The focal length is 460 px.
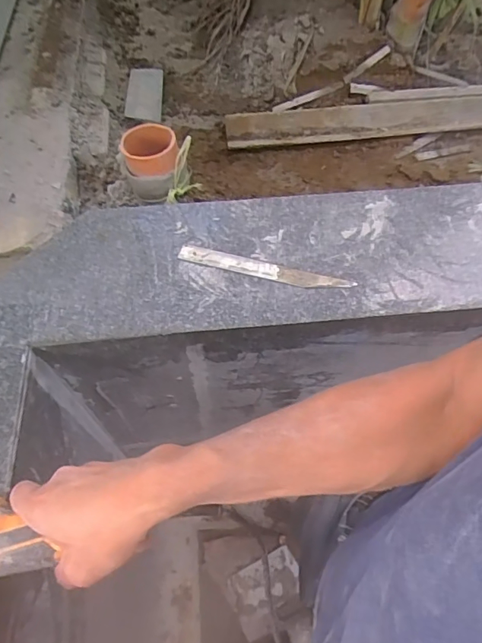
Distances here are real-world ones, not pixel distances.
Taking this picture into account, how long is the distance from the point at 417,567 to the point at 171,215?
1.787 feet

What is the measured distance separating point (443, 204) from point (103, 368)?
52.3 cm

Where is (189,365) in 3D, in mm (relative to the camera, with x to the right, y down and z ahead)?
(-71, 61, 628)

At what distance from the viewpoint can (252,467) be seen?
1.044 feet

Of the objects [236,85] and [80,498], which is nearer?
[80,498]

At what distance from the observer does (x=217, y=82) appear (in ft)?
3.272

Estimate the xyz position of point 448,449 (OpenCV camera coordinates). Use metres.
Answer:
(0.146, 0.091, 0.322)

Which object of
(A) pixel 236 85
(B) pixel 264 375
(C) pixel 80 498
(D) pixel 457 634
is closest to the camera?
(D) pixel 457 634

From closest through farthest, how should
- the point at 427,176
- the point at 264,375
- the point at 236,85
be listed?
1. the point at 264,375
2. the point at 427,176
3. the point at 236,85

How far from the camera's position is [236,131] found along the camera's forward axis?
2.836 feet

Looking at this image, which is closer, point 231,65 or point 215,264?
point 215,264

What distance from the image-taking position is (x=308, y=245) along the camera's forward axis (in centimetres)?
61.4

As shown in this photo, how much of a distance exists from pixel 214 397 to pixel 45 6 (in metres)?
0.965

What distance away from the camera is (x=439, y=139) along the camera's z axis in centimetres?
87.6

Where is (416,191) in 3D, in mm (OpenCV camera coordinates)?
(253, -188, 659)

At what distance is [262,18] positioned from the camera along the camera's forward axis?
100.5 centimetres

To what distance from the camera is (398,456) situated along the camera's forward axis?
319 mm

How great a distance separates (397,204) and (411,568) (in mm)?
554

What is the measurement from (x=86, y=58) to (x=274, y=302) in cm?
78.1

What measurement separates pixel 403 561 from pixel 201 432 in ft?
2.342

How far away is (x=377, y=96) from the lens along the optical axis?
2.840 feet

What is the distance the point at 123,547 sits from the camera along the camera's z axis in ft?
1.034

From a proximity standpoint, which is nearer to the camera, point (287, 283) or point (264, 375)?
point (287, 283)
